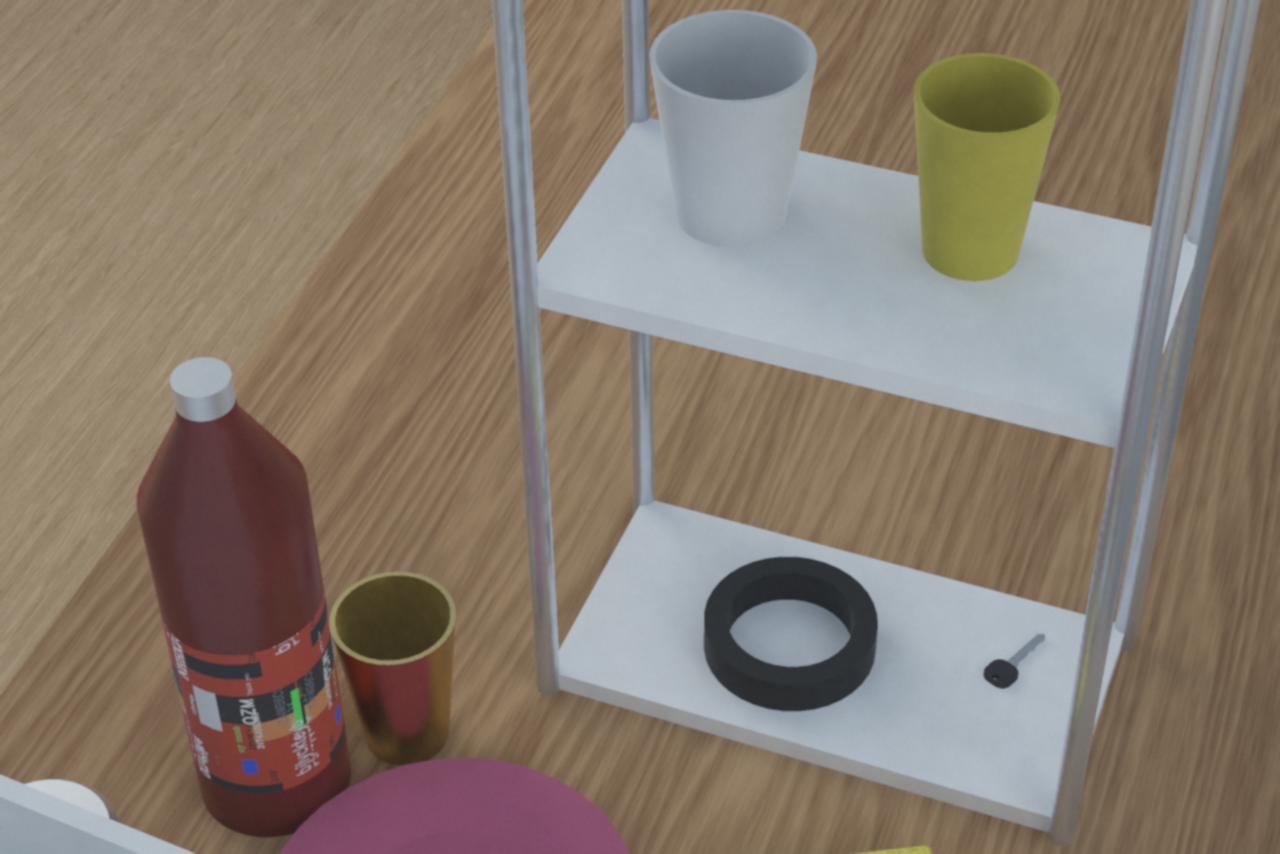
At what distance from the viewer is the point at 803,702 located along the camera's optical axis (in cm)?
136.8

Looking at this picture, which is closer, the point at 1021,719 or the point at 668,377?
the point at 1021,719

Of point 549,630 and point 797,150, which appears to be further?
point 549,630

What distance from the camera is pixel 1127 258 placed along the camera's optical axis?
120.5cm

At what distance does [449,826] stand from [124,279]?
5.797 ft

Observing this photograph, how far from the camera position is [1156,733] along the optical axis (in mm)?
1375

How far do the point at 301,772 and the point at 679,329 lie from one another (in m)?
0.342

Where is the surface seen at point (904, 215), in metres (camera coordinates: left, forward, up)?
(-0.140, 1.234, 0.112)

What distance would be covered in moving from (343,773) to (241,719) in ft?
0.334

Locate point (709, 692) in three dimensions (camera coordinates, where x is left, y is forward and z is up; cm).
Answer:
(-4.1, 138.5, -15.8)

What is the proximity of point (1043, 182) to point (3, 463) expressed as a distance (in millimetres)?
1421

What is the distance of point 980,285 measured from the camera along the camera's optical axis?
119.0 centimetres

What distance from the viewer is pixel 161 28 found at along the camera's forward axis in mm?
3379

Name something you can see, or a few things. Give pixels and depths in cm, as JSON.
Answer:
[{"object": "bottle", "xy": [243, 610], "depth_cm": 120.1}]

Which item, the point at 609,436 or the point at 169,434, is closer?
the point at 169,434

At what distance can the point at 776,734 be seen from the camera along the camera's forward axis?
1.361 m

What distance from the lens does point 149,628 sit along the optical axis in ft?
4.749

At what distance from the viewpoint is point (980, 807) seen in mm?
1331
